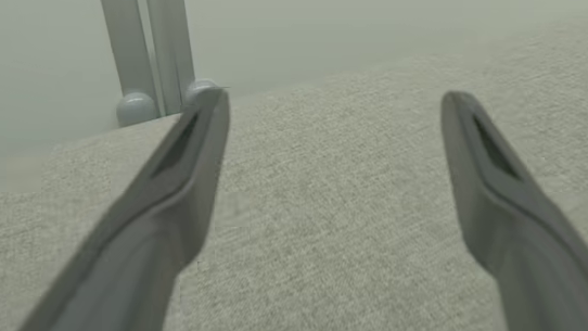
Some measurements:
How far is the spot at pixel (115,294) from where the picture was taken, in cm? It's roughly 6.9 centimetres from the lens.
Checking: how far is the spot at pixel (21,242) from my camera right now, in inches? Looks like 8.0 inches.
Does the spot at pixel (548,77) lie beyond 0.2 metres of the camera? Yes.
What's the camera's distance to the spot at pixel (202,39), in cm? 56.7 centimetres from the camera.
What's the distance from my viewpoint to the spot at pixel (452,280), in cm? 17.4 centimetres.
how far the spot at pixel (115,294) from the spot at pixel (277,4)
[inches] It's about 21.5 inches.
